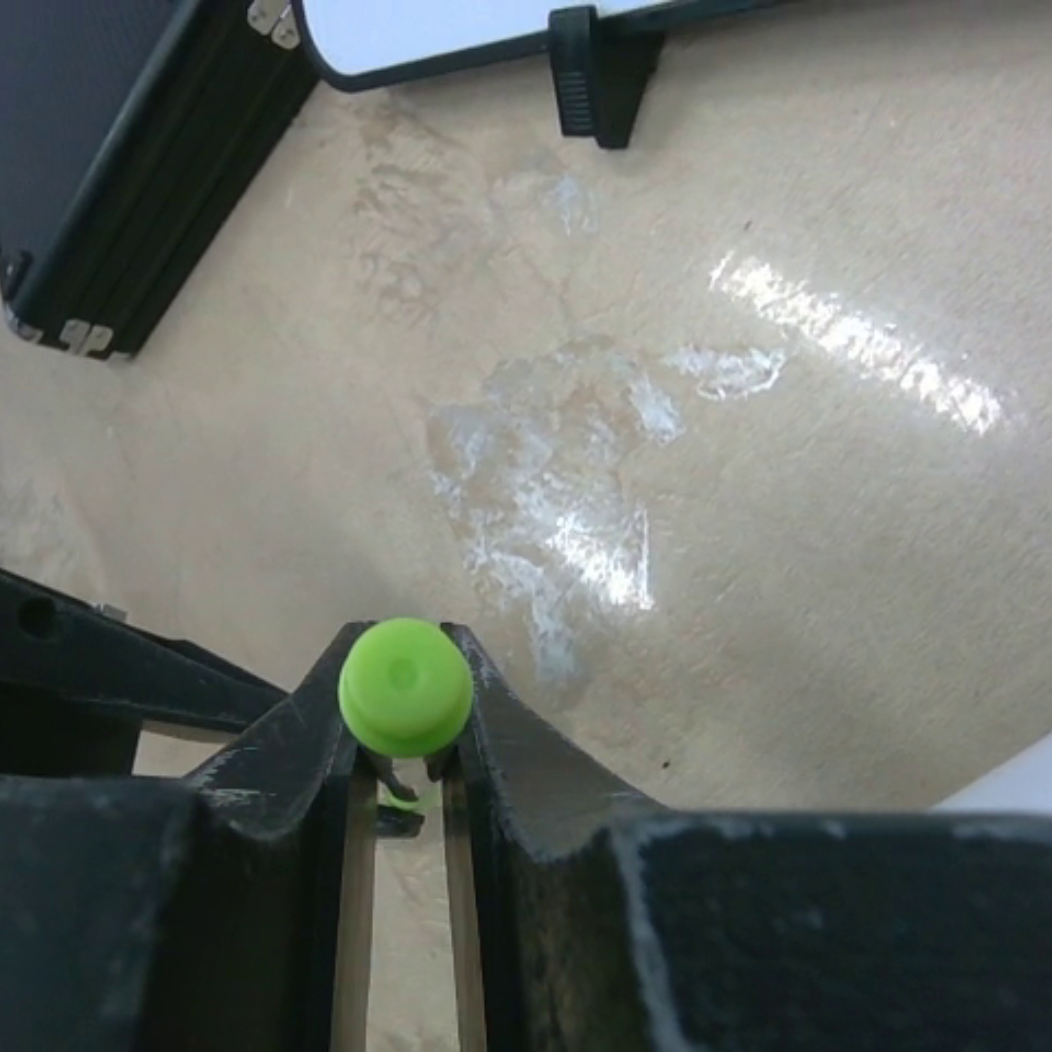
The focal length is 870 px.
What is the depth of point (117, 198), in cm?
35.7
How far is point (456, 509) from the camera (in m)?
0.27
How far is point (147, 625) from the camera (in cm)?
39.6
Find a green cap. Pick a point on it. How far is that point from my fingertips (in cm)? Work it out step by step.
Where the fingertips would meet: pixel (410, 643), depth ≈ 14.9 cm
Green cap: pixel (404, 684), depth ≈ 8.4 cm
Ahead = object depth − fingertip depth = 8.4 − 14.9 = -6.5 cm
Right of the fingertips ≈ 0.0 cm
Down from the fingertips ≈ -0.4 cm
Total distance = √(ahead² + right² + down²) = √((-6.5)² + 0.0² + (-0.4)²) = 6.5 cm
